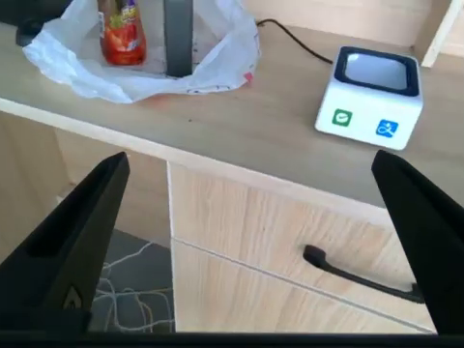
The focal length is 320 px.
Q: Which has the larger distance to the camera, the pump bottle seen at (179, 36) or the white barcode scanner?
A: From the camera's viewpoint, the farther of the pump bottle seen at (179, 36) and the white barcode scanner is the pump bottle.
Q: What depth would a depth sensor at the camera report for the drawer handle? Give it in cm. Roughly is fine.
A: The drawer handle sits 34 centimetres from the camera.
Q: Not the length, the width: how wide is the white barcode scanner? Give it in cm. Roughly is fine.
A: The width across the white barcode scanner works out to 9 centimetres.
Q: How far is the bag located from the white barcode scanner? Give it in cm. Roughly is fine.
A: The bag and the white barcode scanner sit about 17 centimetres from each other.
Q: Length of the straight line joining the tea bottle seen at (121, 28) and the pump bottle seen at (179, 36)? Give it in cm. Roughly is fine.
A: The tea bottle seen at (121, 28) and the pump bottle seen at (179, 36) are 8 centimetres apart.
